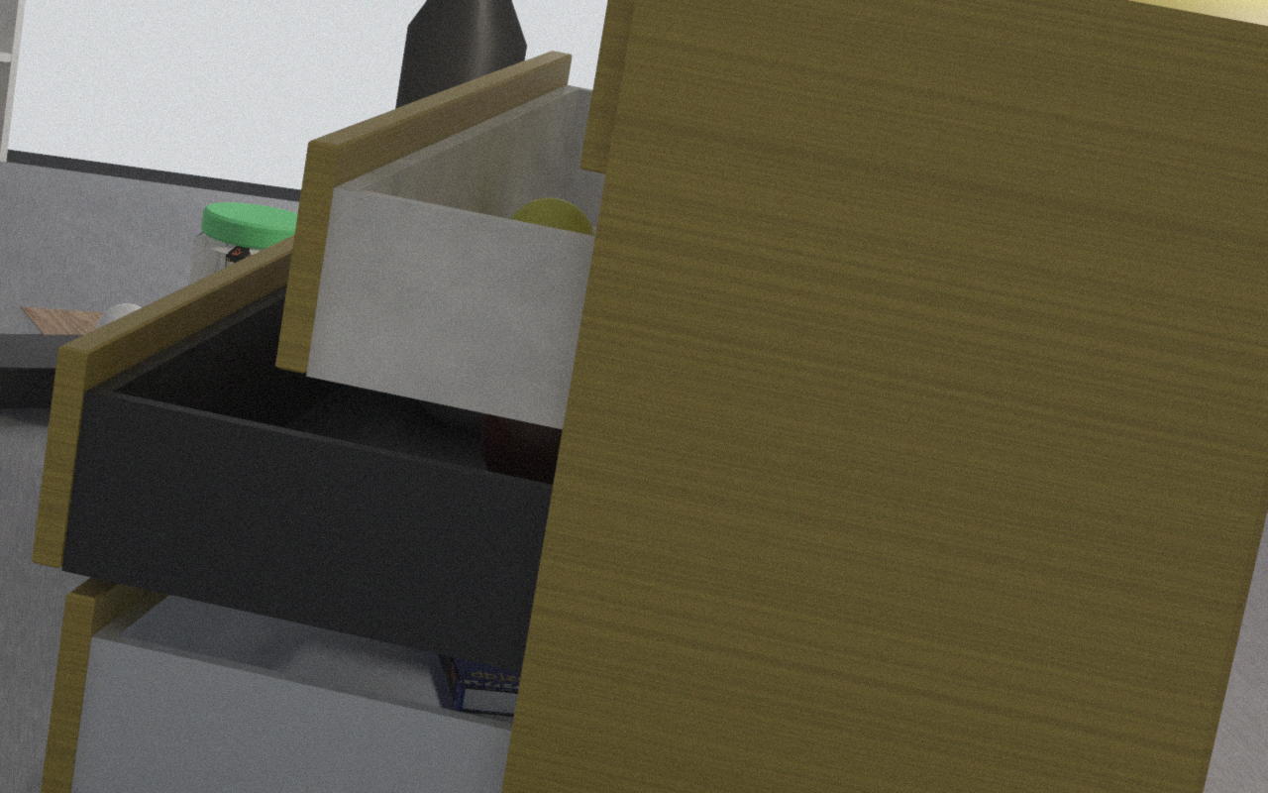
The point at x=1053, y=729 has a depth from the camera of 104.1 cm.
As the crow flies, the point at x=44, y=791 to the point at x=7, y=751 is 7.1 cm.
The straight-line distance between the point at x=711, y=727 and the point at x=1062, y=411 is 18.0 cm.
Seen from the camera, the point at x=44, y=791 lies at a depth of 112.6 cm.
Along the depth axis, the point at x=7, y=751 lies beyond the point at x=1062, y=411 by 17.3 cm.
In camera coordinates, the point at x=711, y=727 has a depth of 106.4 cm.
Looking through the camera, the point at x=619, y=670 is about 106.6 cm away.
